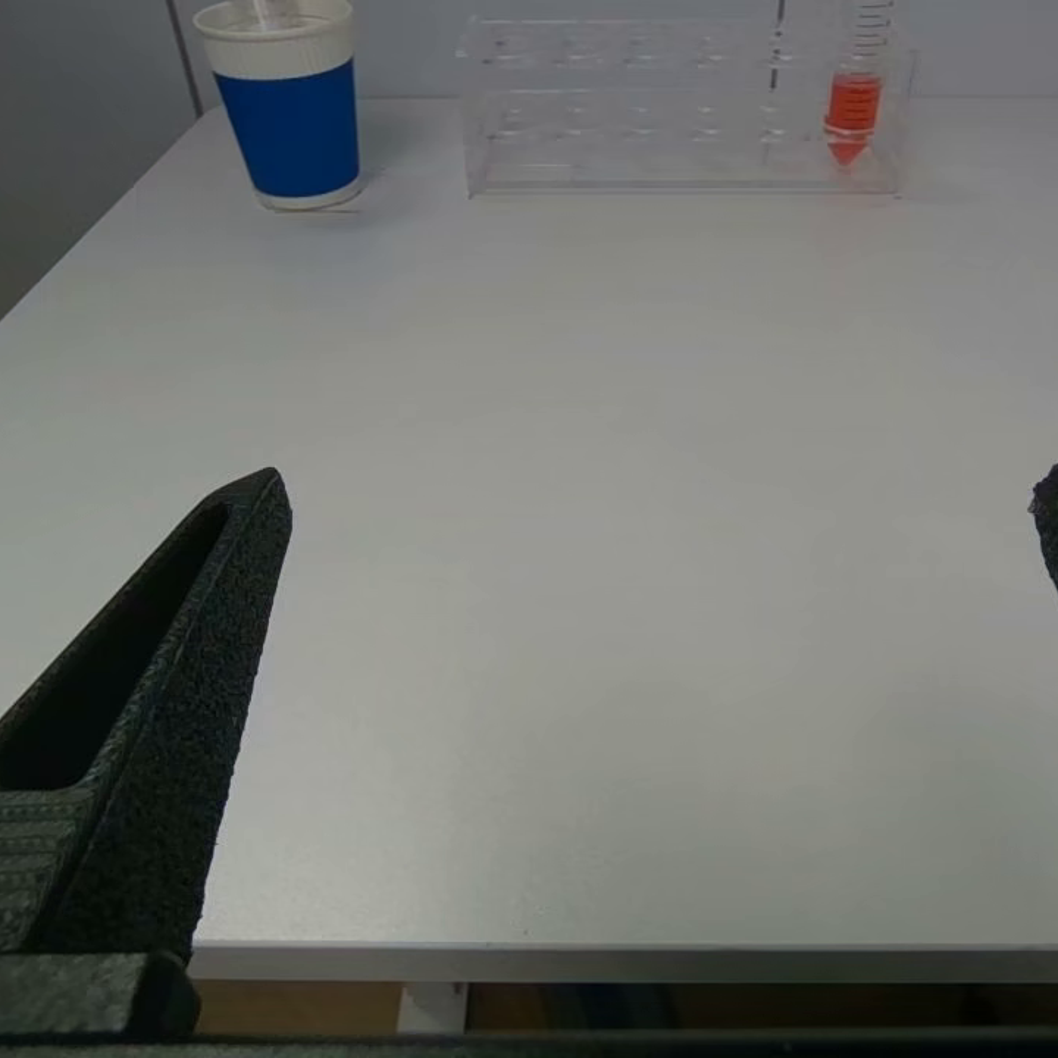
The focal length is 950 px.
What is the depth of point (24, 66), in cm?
67.9
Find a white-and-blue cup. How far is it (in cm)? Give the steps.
Location: (268, 68)
Edges: (227, 107), (354, 100)
Size in pixels = sqrt((354 - 227)**2 + (107 - 100)**2) = 127 px
Actual size ~ 6.4 cm
Distance from the camera = focal length * actual size / size in pixels = 950 * 6.4 / 127 = 47.9 cm
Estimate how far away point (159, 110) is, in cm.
69.6
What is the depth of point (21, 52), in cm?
67.2
